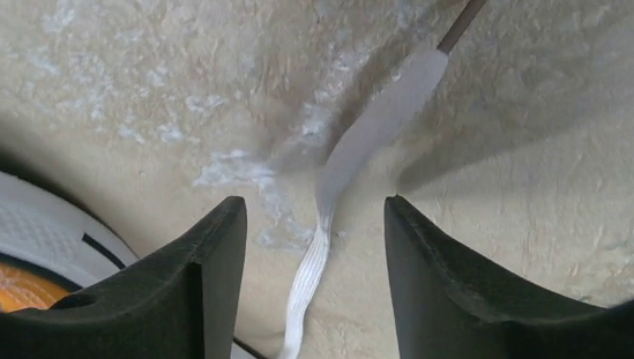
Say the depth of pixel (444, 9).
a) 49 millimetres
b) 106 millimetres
b
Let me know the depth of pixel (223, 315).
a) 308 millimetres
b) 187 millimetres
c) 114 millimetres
c
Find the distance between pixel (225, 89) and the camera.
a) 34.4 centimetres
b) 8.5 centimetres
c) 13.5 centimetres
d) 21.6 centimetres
c
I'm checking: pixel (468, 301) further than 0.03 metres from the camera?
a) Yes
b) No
a
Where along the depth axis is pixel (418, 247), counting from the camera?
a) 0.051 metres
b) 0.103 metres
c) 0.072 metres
b
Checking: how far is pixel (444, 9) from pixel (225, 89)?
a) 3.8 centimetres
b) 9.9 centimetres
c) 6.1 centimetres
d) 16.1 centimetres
c
